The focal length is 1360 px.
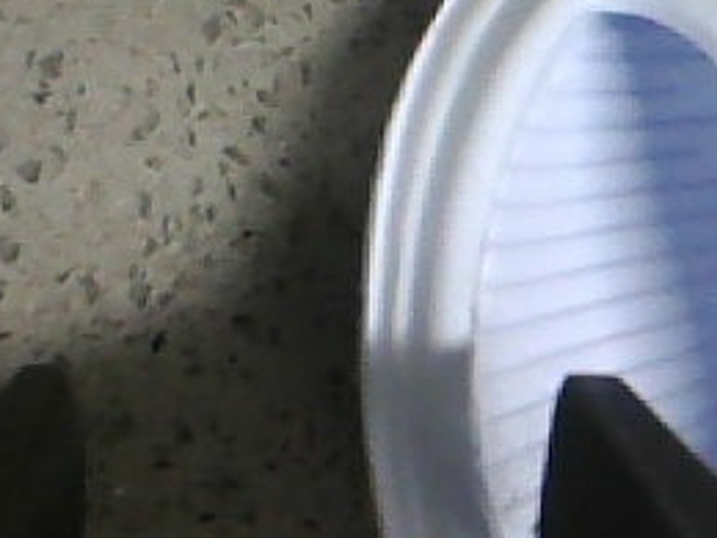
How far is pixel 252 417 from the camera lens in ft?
0.517

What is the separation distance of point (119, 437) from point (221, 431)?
0.012 metres

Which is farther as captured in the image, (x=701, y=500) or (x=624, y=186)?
(x=624, y=186)

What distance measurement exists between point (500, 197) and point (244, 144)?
32 mm

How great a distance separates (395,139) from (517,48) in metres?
0.017

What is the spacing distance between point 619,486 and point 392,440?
0.133 feet

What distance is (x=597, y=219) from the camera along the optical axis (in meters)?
0.165

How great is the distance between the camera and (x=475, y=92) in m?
0.146

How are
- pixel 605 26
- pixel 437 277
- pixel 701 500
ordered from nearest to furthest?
pixel 701 500, pixel 437 277, pixel 605 26

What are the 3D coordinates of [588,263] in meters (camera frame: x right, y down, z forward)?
(0.027, -0.001, 0.164)

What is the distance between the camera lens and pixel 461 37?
15.2cm

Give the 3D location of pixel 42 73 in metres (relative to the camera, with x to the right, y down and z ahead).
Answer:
(-0.035, -0.021, 0.148)

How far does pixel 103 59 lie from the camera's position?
0.496ft

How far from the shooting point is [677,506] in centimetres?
9.4

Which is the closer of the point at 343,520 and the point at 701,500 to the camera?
the point at 701,500

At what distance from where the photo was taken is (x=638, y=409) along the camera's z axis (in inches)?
4.33

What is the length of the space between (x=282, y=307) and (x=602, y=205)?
0.133 ft

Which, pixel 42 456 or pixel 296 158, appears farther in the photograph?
pixel 296 158

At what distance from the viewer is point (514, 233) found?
15.1cm

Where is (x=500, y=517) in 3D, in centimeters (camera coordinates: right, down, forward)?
(1.4, 2.4, 13.9)

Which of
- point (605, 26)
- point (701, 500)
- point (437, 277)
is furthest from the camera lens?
point (605, 26)

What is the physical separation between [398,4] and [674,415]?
0.197 feet

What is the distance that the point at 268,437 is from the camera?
0.159 m
